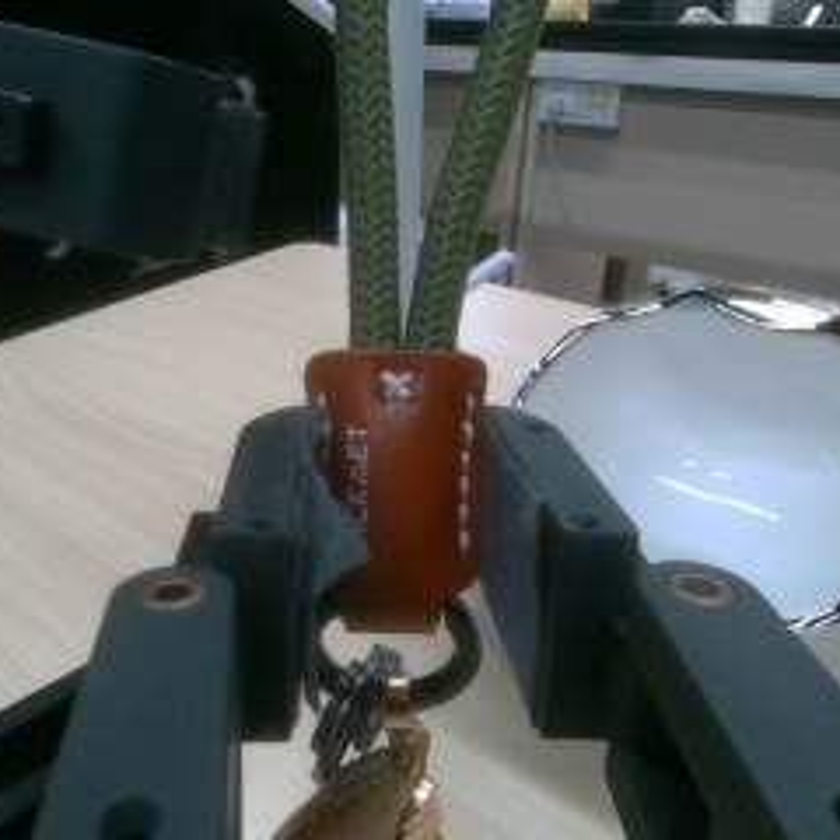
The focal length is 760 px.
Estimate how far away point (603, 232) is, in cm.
161.4
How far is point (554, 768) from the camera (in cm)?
22.8
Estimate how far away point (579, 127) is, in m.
1.544
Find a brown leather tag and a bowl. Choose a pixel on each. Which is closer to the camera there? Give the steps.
Brown leather tag: pixel (393, 397), depth ≈ 7.8 cm
Bowl: pixel (775, 449), depth ≈ 26.0 cm
Comparison: 7.8 < 26.0
Answer: brown leather tag
